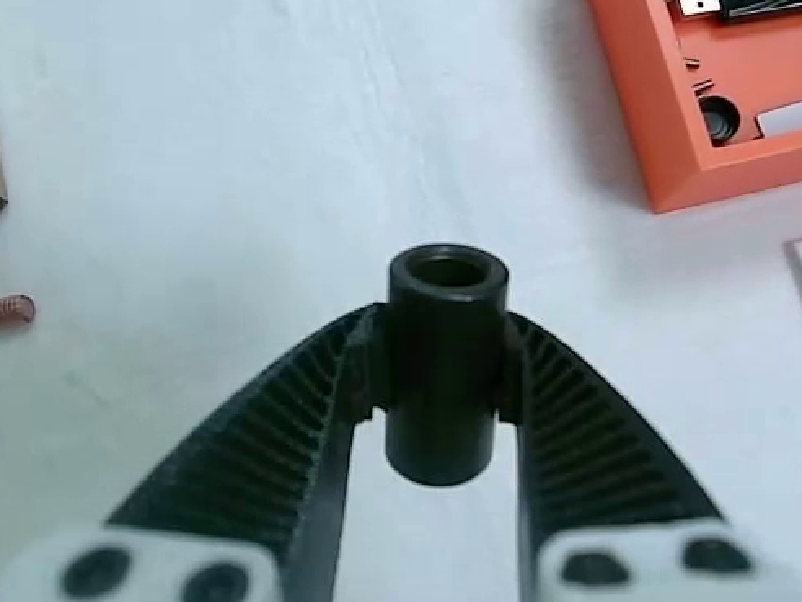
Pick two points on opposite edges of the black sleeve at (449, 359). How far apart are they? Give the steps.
True span: about 4.6 cm
Endpoints: (443, 487), (455, 246)
Span in the image = sqrt((455 - 443)^2 + (487 - 246)^2) = 241 px
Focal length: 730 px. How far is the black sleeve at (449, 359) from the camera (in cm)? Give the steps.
Depth = focal length * true span / span in the image = 730 * 4.6 / 241 = 13.9 cm
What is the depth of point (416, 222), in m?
0.24
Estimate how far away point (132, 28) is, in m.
0.26
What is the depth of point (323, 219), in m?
0.24
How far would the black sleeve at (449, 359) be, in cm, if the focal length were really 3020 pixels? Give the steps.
Depth = focal length * true span / span in the image = 3020 * 4.6 / 241 = 57.6 cm
